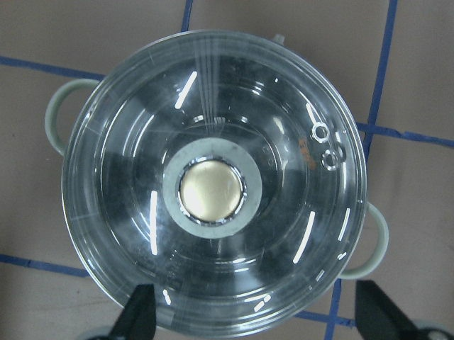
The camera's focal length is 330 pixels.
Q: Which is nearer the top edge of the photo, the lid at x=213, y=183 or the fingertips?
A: The lid at x=213, y=183
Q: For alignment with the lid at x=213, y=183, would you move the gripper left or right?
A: Left
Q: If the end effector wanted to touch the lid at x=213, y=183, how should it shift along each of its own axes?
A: Left: 21 mm / up: 44 mm / forward: 49 mm
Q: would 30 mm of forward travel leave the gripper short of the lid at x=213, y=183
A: Yep
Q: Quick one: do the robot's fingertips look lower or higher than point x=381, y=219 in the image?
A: Lower
